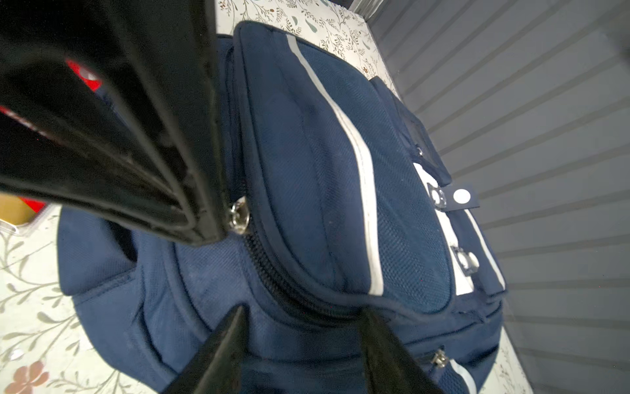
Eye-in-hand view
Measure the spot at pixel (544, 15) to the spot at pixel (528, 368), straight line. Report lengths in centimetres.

57.0 centimetres

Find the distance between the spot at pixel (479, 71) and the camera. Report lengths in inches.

16.9 inches

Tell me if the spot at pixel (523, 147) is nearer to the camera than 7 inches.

no

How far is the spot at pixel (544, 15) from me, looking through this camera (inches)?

13.9 inches

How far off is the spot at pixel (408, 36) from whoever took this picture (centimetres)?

54.8 centimetres

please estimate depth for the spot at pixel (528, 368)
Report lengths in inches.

16.0 inches

